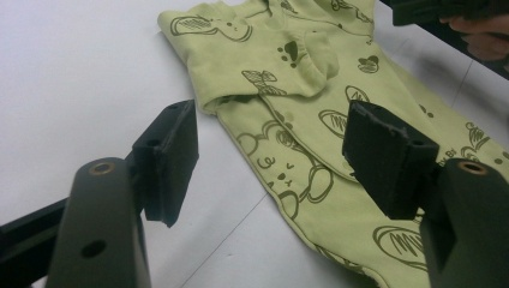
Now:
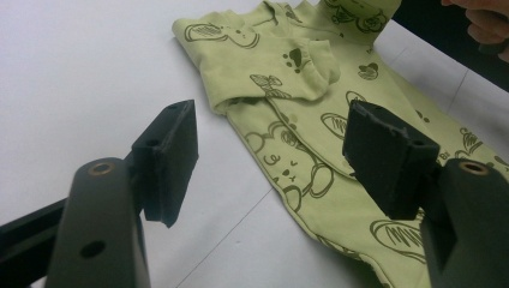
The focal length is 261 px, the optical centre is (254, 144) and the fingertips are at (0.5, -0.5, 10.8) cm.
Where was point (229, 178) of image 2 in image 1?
[220, 184]
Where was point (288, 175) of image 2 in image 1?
[284, 179]
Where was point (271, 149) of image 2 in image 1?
[266, 151]
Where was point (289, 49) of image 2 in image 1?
[285, 42]
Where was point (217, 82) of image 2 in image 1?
[206, 79]
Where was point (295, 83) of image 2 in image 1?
[291, 78]
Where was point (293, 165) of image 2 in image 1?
[289, 167]
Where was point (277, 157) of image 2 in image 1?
[272, 160]
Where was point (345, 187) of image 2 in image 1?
[345, 191]
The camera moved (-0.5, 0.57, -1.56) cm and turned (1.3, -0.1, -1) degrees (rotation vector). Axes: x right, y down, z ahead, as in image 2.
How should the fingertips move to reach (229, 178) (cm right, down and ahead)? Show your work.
Same point in image 1: (220, 184)
Lens distortion: small
Corrected for the turn = (220, 184) rotated by (-1.3, 0.1, 1) degrees = (220, 189)
Shift in y = 189 - 178 = 11 px
Pixels from centre = 189 - 144 = 45 px
Depth = (focal length × move down - pixels from centre × move ahead) / shift = (261 × 0.57 - 45 × (-1.56)) / 11 = (148.77 - (-70.2)) / 11 = 218.97 / 11 = 19.9 cm
Right of the camera = (x - centre x) × depth / focal length = (229 - 254) × 19.9 / 261 = -1.9 cm
Down from the camera = (y - centre y) × depth / focal length = (178 - 144) × 19.9 / 261 = 2.6 cm
From the fingertips = (right, down, depth) - fingertips = (-1.9, 2.6, 19.9) - (0.5, -0.5, 10.8) = (-2.4, 3.1, 9.1) cm
Between the fingers? no
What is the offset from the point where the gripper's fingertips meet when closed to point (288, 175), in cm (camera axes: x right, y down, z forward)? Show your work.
Same point in image 1: (284, 179)
Lens distortion: small, but the shift is too small to rely on once the turn is undone
Depth by eye ≈ 19.9 cm
Right of the camera = (x - centre x) × depth / focal length = (288 - 254) × 19.9 / 261 = 2.6 cm
Down from the camera = (y - centre y) × depth / focal length = (175 - 144) × 19.9 / 261 = 2.4 cm
From the fingertips = (right, down, depth) - fingertips = (2.6, 2.4, 19.9) - (0.5, -0.5, 10.8) = (2.1, 2.9, 9.1) cm
Between the fingers? no
